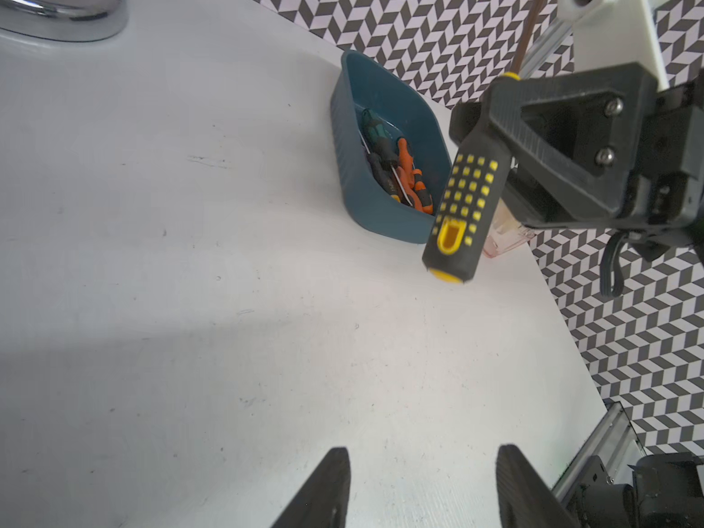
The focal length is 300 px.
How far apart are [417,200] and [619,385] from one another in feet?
1.874

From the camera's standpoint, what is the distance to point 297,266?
309 mm

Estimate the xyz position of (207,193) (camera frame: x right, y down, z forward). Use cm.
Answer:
(-12.5, -5.8, 29.8)

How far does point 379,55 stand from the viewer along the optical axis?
1.950ft

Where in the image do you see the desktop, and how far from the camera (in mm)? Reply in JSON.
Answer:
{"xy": [184, 319], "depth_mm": 238}

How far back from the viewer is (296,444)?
23.4 centimetres

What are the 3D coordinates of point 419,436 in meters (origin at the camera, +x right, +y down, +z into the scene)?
(0.067, 0.159, 0.287)

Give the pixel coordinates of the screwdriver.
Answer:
(462, 201)

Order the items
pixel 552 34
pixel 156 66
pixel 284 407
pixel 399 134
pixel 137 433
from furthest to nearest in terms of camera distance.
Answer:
pixel 552 34 → pixel 399 134 → pixel 156 66 → pixel 284 407 → pixel 137 433

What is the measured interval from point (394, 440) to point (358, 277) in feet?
0.514

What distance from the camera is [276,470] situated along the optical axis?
0.221 m

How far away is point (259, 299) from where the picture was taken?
0.897ft

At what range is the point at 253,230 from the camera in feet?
0.994

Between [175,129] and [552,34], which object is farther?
[552,34]

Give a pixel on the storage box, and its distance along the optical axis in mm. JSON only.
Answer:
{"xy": [347, 145], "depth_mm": 352}

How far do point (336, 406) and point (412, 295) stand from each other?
0.162 metres

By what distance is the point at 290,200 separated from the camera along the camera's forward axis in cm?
34.2

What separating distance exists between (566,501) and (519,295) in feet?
0.994

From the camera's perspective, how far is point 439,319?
378 mm

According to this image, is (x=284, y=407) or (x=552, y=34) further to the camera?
(x=552, y=34)
